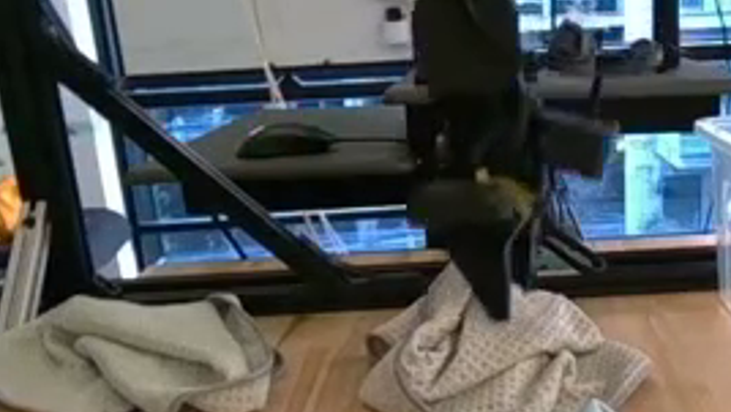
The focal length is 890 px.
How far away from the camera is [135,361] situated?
0.62 meters

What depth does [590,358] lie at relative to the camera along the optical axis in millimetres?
569

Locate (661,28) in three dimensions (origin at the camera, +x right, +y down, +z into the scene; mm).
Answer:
(465, -280, 1370)

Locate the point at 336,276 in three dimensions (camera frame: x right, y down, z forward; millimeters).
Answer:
(-21, 62, 776)

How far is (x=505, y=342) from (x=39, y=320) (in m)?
0.34

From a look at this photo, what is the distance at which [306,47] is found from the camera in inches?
129.73

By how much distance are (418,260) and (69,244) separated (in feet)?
0.95

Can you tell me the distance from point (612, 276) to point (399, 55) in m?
2.60

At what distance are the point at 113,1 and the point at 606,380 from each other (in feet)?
9.96

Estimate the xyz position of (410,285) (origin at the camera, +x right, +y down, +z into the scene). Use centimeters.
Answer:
(4.1, 6.9, 77.0)

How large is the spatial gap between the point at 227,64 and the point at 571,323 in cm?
286.2

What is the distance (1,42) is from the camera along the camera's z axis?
0.73 m

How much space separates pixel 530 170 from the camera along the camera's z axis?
55.7 cm

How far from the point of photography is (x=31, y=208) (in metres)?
0.75

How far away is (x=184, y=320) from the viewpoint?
26.04 inches

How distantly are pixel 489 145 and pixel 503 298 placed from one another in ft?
0.33

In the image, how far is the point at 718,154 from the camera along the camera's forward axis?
622mm

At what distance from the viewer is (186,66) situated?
10.954ft
